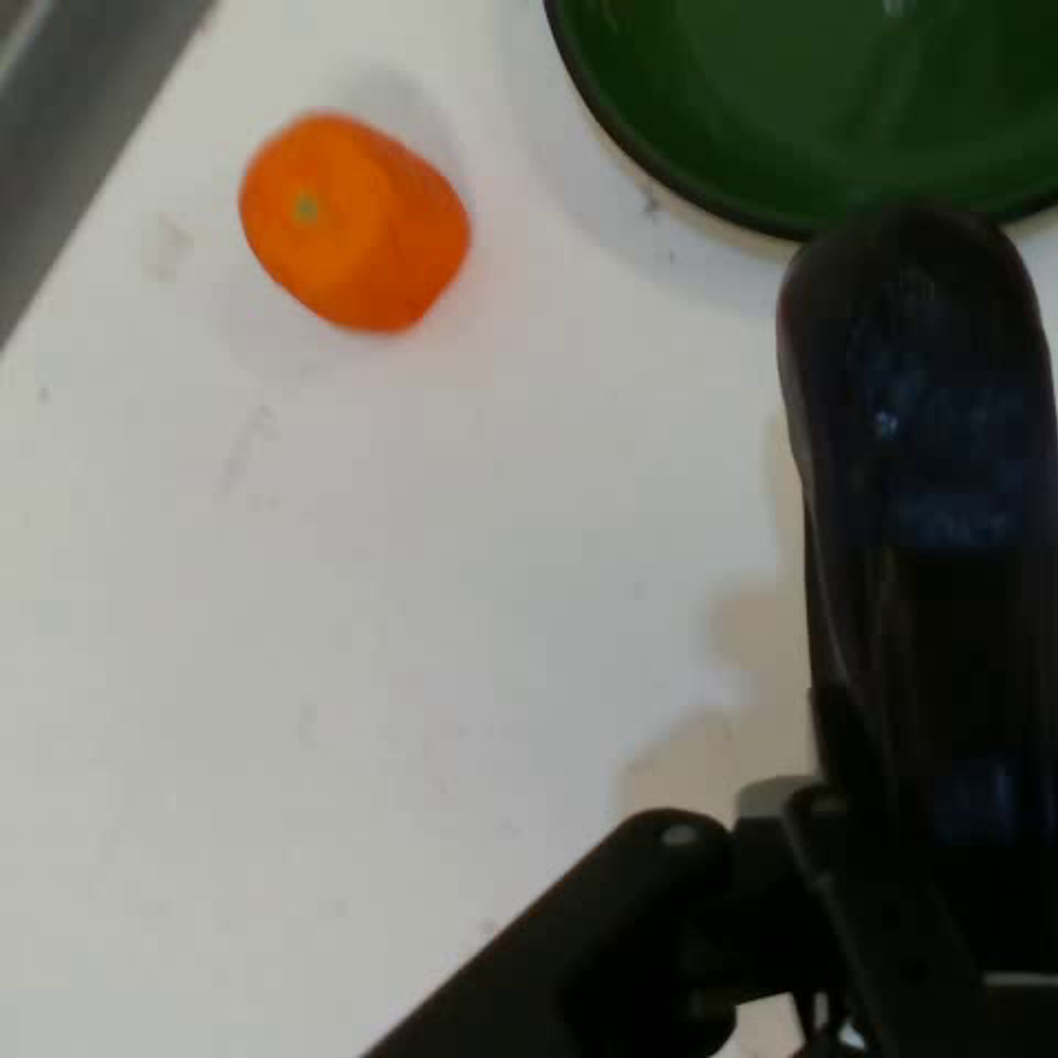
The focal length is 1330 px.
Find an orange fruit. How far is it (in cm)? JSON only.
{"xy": [353, 219], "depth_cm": 39.8}
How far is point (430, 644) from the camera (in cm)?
43.1
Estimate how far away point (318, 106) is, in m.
0.46
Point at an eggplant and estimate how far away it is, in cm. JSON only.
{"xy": [935, 532], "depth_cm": 15.8}
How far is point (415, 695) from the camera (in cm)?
43.1
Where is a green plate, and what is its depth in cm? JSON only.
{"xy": [882, 113], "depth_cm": 40.1}
